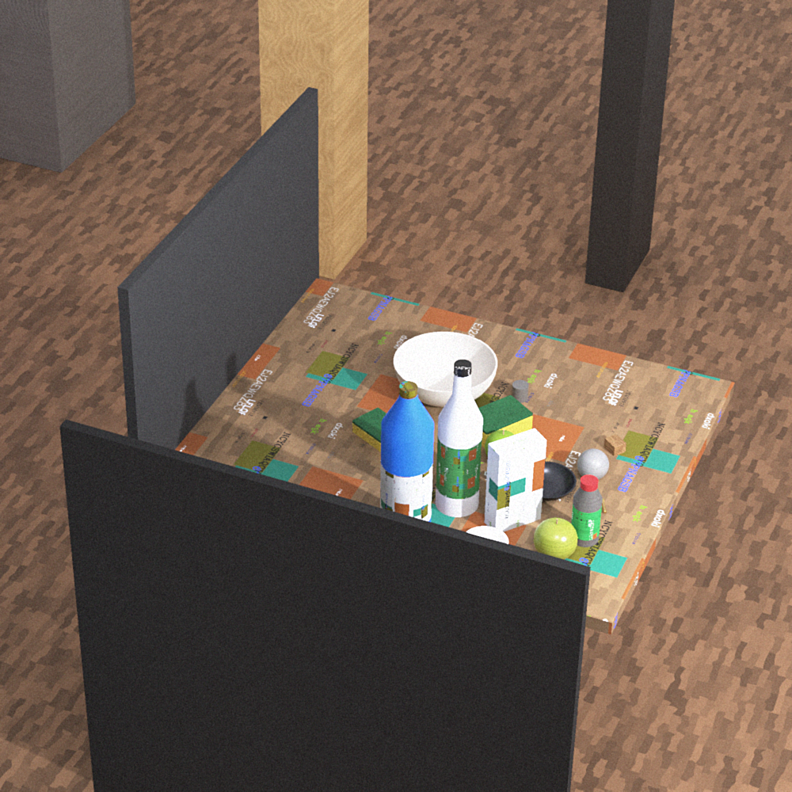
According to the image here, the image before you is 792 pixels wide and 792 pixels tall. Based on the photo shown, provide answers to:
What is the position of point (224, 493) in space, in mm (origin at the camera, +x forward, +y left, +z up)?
(3497, 273, -156)

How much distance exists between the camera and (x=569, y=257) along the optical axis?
19.808 feet

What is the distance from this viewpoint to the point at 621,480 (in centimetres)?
392.4

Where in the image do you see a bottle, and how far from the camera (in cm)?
[458, 447], 374.3 cm

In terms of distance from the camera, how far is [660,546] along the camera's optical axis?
5059mm

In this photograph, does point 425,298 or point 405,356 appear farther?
point 425,298

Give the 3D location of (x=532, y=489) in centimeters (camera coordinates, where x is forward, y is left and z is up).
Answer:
(378.1, -23.5, -16.1)

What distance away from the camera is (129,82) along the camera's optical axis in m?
6.607

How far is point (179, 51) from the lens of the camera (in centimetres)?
696.3

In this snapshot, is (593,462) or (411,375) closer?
(593,462)

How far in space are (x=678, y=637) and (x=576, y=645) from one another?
1481 mm

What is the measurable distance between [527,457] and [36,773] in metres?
1.367

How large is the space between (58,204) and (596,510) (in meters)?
2.893

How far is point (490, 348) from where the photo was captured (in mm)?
4122

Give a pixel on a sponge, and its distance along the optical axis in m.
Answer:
[505, 417], 4.002 m

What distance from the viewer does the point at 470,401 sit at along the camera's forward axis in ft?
12.198

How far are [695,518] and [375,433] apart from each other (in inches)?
54.91

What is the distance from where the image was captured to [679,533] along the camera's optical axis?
5096mm

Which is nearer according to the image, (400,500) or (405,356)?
(400,500)
